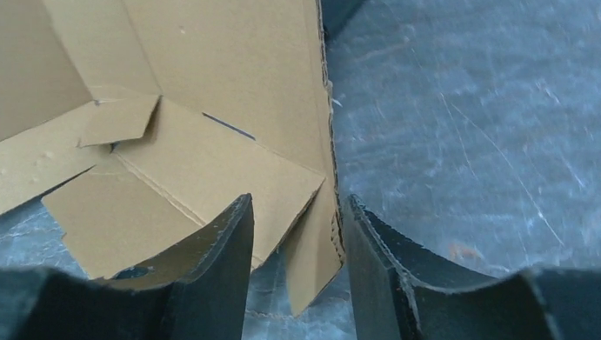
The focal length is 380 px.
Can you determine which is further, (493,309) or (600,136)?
(600,136)

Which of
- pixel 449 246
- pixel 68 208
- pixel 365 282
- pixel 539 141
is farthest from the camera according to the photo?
pixel 68 208

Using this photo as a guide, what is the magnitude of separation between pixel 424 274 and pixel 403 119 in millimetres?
211

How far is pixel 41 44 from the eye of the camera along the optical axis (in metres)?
0.278

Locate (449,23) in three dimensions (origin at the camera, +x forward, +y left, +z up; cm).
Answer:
(31.1, -12.5, 12.3)

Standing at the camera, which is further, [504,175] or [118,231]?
[118,231]

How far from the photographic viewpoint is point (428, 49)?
11.83 inches

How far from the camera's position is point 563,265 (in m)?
0.205

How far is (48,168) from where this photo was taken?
297 millimetres

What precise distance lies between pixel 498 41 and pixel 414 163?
0.438 feet

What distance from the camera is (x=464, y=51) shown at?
0.960ft

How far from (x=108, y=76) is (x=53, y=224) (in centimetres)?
12.0

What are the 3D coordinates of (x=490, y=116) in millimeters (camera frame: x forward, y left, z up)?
(259, -133, 37)

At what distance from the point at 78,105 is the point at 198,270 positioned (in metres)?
0.309

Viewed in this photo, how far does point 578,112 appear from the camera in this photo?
0.249 metres

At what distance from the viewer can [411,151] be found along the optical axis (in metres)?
0.256

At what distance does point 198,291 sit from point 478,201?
0.208m

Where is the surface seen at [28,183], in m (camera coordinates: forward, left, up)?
(0.286, 0.208, -0.011)

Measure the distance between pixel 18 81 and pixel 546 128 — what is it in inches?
15.24

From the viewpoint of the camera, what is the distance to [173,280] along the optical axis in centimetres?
6.4

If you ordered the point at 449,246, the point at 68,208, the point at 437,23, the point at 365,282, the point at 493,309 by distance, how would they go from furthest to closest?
the point at 437,23, the point at 68,208, the point at 449,246, the point at 365,282, the point at 493,309

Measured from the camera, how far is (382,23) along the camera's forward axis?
1.063 ft

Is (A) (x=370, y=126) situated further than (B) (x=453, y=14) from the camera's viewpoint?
No
